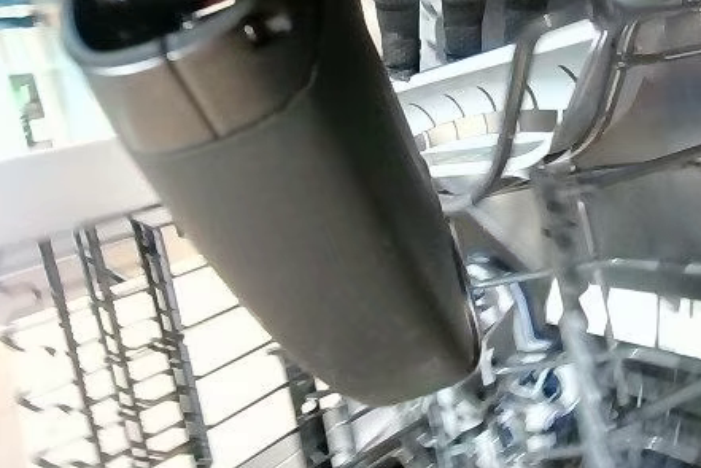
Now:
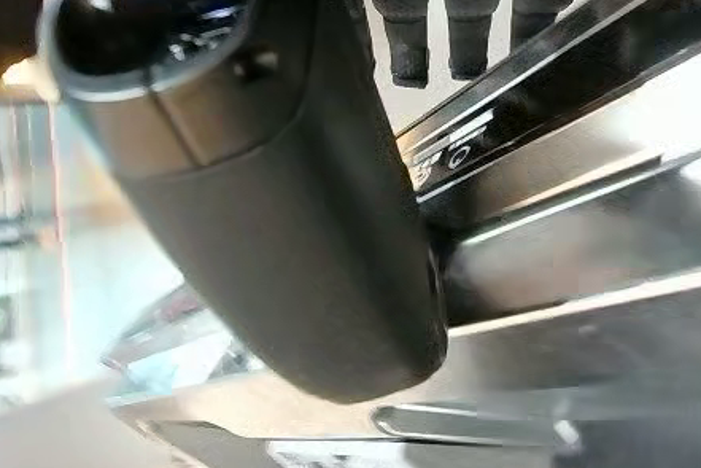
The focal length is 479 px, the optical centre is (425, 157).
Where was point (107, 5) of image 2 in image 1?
moved
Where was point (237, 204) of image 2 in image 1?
moved
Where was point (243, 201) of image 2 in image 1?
moved
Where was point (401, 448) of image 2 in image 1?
out of view
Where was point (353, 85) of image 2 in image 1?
on the gripper
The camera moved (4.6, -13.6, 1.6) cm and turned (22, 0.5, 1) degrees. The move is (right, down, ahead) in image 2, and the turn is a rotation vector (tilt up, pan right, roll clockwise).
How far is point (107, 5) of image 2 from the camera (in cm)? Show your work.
Same point in image 1: it moved, so can't triangulate
Depth by eye ≈ 5.5 cm
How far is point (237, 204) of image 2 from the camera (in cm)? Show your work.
Same point in image 1: it moved, so can't triangulate
Depth by eye ≈ 6.1 cm
